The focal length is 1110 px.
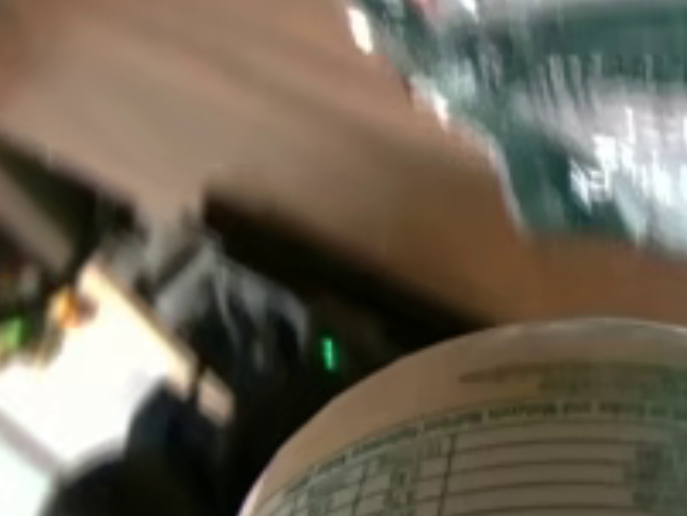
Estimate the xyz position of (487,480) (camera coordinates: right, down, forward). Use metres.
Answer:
(0.010, 0.015, 0.077)

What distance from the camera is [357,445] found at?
0.292ft

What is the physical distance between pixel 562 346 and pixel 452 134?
21.5 cm

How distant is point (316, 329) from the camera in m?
0.449

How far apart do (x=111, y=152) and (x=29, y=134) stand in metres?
0.174

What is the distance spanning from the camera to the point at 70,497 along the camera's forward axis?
16.86 inches

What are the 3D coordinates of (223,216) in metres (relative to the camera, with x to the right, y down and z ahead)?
(-0.053, -0.020, 0.550)

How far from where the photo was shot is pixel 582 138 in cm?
21.9

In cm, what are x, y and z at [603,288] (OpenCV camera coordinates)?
(7.2, 0.9, 30.1)

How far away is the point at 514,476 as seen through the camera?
77mm

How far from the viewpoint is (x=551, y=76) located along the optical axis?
206mm

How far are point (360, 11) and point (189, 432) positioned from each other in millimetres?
242

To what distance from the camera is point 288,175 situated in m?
0.438

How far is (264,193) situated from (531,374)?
0.402m

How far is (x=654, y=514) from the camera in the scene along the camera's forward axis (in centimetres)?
7.2

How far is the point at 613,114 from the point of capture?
20.1 cm
